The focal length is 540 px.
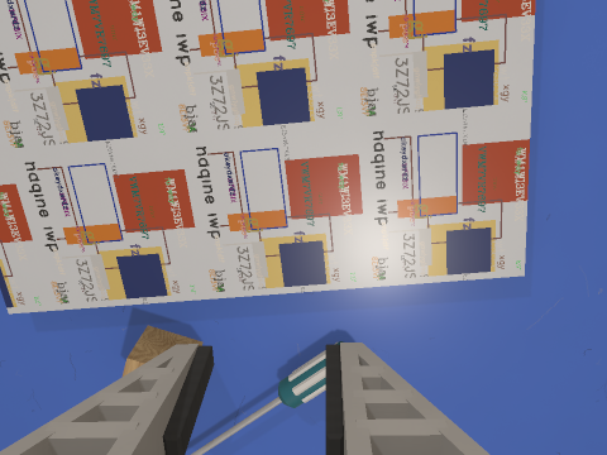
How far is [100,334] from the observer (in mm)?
280

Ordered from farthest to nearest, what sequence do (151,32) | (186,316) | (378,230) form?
(186,316) → (378,230) → (151,32)

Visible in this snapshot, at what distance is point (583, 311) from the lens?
260 millimetres

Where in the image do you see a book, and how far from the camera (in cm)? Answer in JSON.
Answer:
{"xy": [235, 143], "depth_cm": 23.0}

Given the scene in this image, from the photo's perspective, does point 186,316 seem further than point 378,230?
Yes

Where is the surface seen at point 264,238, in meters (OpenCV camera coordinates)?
(-0.017, 0.005, 0.244)

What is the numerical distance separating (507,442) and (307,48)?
232 mm

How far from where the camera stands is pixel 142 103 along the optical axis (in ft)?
0.741

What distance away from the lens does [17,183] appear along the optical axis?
0.242m

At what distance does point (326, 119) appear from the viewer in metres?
0.224

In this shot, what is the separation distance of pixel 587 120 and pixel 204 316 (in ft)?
0.660

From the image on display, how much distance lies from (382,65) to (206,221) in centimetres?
10.2

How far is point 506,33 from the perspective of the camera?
0.208 metres

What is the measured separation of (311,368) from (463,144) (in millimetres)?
130

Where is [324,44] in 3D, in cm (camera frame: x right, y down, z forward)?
(0.8, -7.3, 21.4)

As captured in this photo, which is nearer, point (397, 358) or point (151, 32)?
point (151, 32)

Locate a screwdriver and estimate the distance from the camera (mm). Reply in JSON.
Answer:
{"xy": [288, 393], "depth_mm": 268}

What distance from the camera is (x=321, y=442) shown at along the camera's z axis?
0.297 metres

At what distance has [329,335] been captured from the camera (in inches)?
10.74
